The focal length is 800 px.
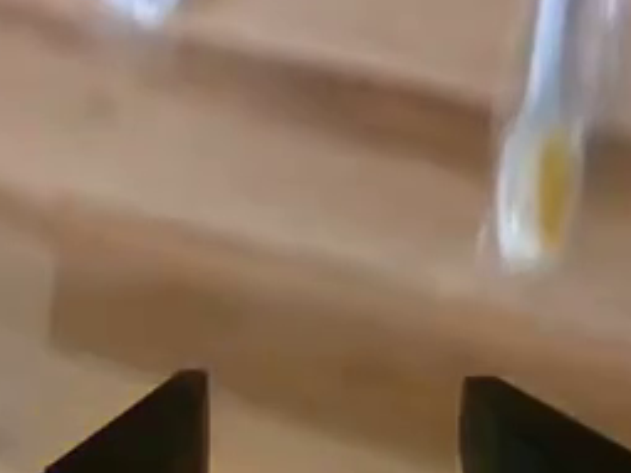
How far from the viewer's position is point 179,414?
8.7 centimetres

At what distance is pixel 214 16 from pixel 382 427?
10.3cm

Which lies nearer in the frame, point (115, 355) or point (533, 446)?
point (533, 446)

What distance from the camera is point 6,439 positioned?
220 millimetres

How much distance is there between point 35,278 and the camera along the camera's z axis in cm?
20.5

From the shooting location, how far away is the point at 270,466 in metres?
0.202

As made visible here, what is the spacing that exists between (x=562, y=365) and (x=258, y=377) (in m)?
0.072

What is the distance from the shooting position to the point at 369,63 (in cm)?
17.3

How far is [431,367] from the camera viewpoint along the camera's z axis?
0.186 meters

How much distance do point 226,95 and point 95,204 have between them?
0.044 meters

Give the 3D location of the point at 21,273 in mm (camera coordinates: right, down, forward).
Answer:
(-77, 10, 205)

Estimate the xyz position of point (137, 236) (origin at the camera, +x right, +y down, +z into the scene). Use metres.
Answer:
(-0.044, 0.000, 0.195)

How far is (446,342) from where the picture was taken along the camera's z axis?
0.184 meters

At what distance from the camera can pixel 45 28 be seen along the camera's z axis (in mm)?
187

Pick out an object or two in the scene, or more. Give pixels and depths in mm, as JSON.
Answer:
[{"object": "orange-handled brush", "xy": [562, 48], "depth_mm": 164}]

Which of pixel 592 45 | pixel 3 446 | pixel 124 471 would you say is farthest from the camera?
pixel 3 446

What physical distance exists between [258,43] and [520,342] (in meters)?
0.088

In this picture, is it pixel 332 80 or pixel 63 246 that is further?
pixel 63 246
